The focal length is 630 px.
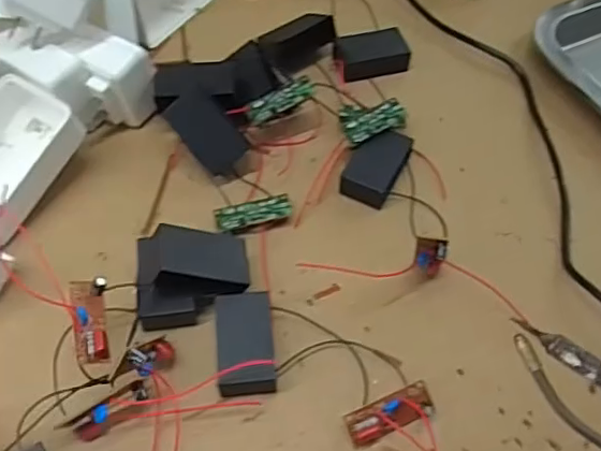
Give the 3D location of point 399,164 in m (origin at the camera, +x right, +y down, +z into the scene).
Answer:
(0.059, -0.036, 0.373)

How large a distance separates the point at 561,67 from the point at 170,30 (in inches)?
11.14

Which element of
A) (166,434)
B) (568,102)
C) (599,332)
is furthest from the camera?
(568,102)

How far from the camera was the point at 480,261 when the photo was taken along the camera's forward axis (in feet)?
1.185

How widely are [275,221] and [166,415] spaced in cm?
12.4

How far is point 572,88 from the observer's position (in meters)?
0.427

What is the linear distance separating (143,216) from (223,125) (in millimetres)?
72

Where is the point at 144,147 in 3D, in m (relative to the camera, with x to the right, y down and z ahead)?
(-0.100, -0.050, 0.401)

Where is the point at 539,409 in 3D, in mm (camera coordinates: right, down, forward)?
(116, 90, 306)

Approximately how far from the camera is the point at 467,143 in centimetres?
40.5

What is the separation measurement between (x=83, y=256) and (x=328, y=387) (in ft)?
0.512

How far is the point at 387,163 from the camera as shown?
374mm

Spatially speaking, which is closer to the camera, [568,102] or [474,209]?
[474,209]

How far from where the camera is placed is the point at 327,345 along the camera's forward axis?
324mm

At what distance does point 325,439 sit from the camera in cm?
29.8

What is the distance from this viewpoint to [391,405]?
29.6 cm

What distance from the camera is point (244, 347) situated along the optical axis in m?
0.312

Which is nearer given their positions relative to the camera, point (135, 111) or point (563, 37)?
point (135, 111)

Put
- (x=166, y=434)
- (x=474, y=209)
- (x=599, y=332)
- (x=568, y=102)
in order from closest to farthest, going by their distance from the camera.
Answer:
(x=166, y=434)
(x=599, y=332)
(x=474, y=209)
(x=568, y=102)

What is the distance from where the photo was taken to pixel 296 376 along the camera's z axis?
12.41 inches

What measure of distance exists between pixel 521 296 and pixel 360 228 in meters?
0.099

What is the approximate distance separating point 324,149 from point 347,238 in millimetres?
63
